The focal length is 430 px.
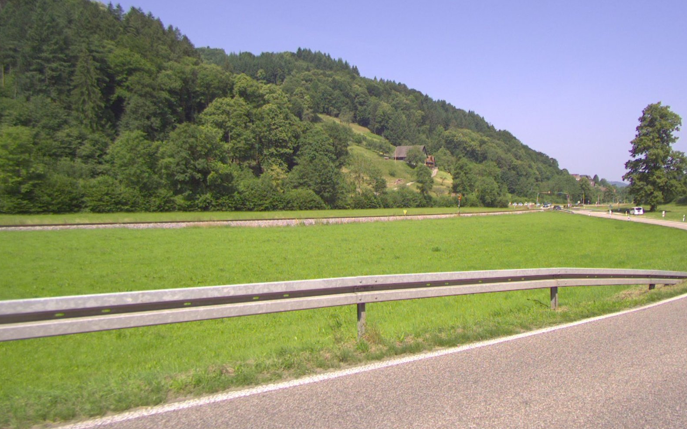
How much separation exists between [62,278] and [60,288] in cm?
180

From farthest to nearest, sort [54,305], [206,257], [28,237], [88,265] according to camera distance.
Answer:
[28,237]
[206,257]
[88,265]
[54,305]

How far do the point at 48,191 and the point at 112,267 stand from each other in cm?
6439

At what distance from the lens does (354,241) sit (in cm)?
3645

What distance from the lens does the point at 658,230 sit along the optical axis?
4253 centimetres

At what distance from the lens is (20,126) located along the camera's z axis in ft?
243

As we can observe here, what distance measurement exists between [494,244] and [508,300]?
22056 millimetres

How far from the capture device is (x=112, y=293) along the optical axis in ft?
59.2

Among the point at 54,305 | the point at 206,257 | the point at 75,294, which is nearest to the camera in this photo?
the point at 54,305

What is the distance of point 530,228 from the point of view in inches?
2060

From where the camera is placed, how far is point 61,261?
79.1 feet

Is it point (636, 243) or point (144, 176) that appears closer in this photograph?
point (636, 243)

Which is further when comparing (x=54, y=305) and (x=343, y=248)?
(x=343, y=248)

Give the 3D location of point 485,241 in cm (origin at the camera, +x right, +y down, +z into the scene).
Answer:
(1290, 233, 3815)

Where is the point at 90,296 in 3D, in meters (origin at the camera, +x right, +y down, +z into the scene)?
(-10.03, 3.15, 17.72)

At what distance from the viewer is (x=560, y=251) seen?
31.9 m

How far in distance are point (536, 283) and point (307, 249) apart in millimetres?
24917

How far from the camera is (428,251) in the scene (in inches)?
1191

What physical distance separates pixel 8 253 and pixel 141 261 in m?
8.57

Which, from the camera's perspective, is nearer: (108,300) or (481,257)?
(108,300)

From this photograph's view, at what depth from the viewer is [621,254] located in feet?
91.0

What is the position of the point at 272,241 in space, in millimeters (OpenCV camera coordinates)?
(-5619, 2115, 34960)

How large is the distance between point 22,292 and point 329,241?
2152cm
